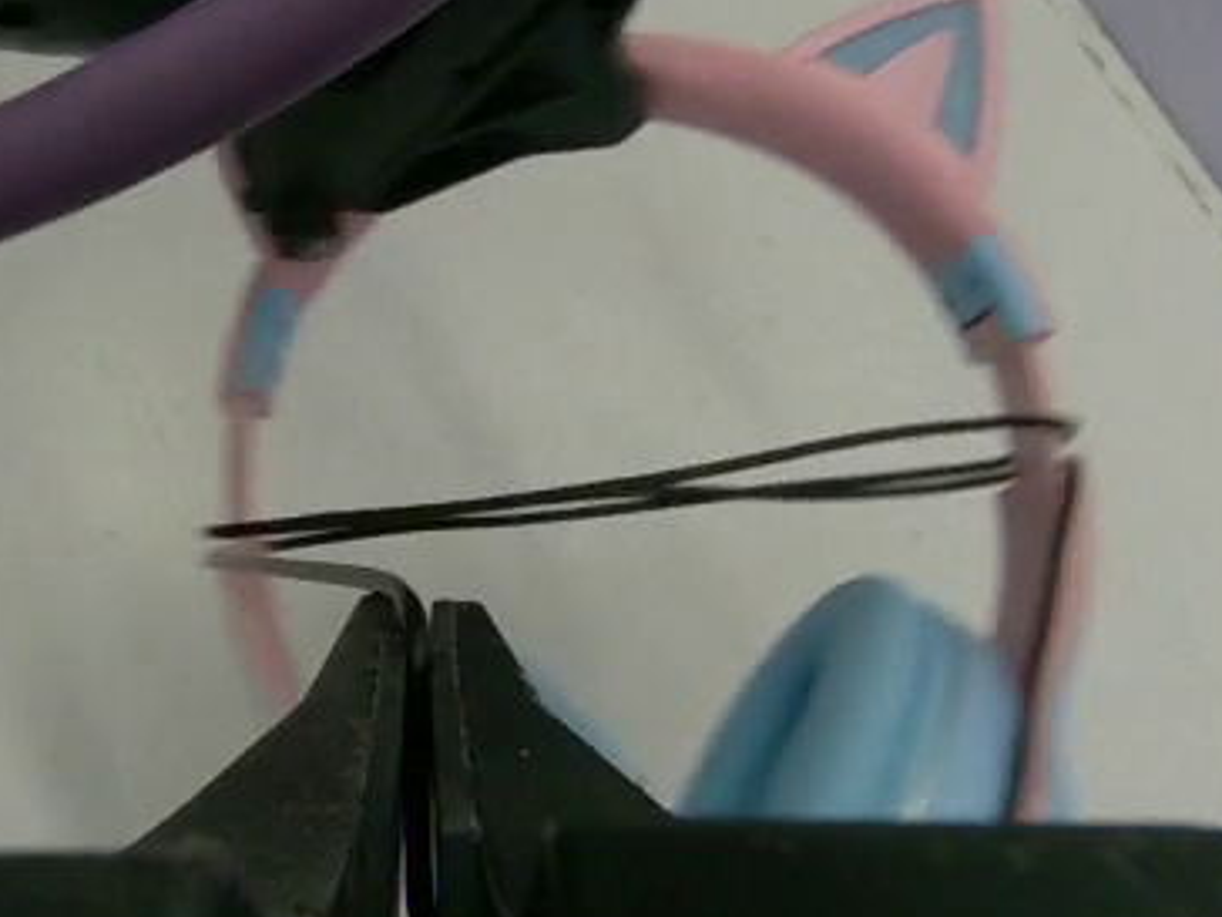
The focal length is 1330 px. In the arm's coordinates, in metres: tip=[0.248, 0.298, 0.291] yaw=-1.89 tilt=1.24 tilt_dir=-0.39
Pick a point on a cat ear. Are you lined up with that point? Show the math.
Cat ear: at (924, 45)
Going straight down, the gripper lands at: (207, 835)
Gap right in the picture ≈ 0.125 m
Gap up in the picture ≈ 0.141 m
Picture right, in the arm's axes = (cos(yaw), sin(yaw)) = (cos(-1.89), sin(-1.89)) = (-0.314, -0.949)
Picture up, in the arm's axes = (-sin(yaw), cos(yaw)) = (0.949, -0.314)
Move = gap right × picture right + gap up × picture up = 0.125 × (-0.314, -0.949) + 0.141 × (0.949, -0.314) = (0.095, -0.163) m
Target = tip + move = (0.248, 0.298) + (0.095, -0.163) = (0.343, 0.135) m
Distance to move = √(0.095² + (-0.163)²) = 0.189 m
Lined up (within 0.02 m)? 0.189 ≥ 0.02, so no
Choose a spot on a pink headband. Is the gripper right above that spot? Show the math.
Pink headband: at (820, 109)
Going straight down, the gripper lands at: (207, 835)
Gap right in the picture ≈ 0.097 m
Gap up in the picture ≈ 0.121 m
Picture right, in the arm's axes = (cos(yaw), sin(yaw)) = (cos(-1.89), sin(-1.89)) = (-0.314, -0.949)
Picture up, in the arm's axes = (-sin(yaw), cos(yaw)) = (0.949, -0.314)
Move = gap right × picture right + gap up × picture up = 0.097 × (-0.314, -0.949) + 0.121 × (0.949, -0.314) = (0.084, -0.130) m
Target = tip + move = (0.248, 0.298) + (0.084, -0.130) = (0.332, 0.168) m
Distance to move = √(0.084² + (-0.130)²) = 0.155 m
Lined up (within 0.02 m)? 0.155 ≥ 0.02, so no
